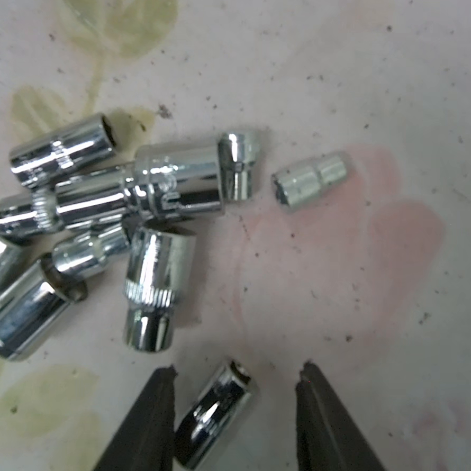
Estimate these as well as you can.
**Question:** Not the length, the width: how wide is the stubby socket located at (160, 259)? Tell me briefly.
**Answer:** Just about 0.015 m.

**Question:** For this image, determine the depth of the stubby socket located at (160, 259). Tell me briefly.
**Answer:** 0.089 m from the camera.

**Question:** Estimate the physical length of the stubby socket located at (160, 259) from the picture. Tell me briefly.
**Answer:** 0.031 m, roughly.

